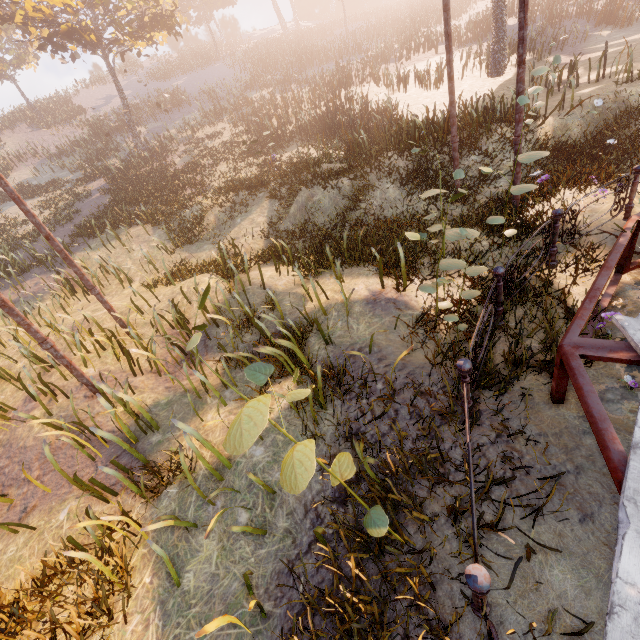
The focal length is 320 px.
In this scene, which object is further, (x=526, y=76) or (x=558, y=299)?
(x=526, y=76)

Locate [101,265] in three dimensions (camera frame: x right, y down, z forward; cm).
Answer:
(-897, -224, 1313)

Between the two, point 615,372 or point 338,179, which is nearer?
point 615,372

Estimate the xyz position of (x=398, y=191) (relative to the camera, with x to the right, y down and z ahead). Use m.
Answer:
(2.54, -4.15, 10.34)

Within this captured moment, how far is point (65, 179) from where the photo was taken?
24.7 meters

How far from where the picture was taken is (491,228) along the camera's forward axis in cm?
748

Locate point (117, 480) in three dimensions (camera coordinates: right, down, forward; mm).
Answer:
(-3246, 2572, 5129)

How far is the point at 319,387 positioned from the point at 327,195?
347 inches

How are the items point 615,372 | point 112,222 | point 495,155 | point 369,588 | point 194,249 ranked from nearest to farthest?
1. point 369,588
2. point 615,372
3. point 495,155
4. point 194,249
5. point 112,222

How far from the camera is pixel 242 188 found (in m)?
14.4

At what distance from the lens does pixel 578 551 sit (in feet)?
9.14

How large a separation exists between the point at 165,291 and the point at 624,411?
1049 centimetres

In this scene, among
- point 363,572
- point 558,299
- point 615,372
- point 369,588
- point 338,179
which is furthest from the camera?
point 338,179

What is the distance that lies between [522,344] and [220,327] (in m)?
6.28

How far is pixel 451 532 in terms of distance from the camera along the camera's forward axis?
312cm

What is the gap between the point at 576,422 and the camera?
3637 mm

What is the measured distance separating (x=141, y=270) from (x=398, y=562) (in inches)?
540

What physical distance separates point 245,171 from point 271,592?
18445 millimetres

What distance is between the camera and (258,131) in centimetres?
1981

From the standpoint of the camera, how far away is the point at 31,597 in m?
4.10

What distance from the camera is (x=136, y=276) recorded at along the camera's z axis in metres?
13.0

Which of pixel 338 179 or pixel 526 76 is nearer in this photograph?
pixel 338 179

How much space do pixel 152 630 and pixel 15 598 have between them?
227 centimetres
